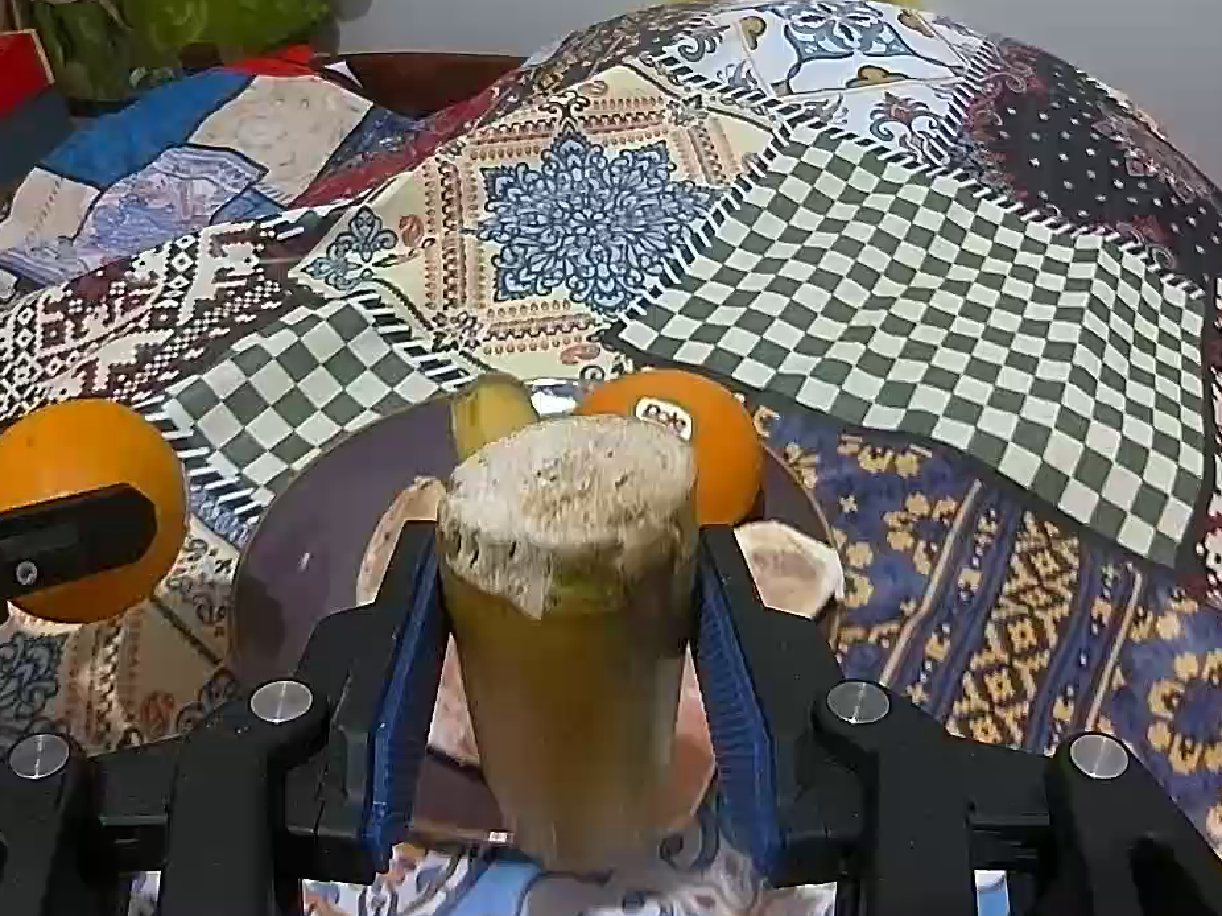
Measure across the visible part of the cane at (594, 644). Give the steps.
Real size: about 3.1 cm
Endpoints: (455, 642), (686, 646)
Size in pixels = sqrt((686 - 455)^2 + (646 - 642)^2) = 231 px
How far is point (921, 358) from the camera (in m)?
0.32
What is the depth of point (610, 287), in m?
0.39
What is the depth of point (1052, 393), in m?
0.29
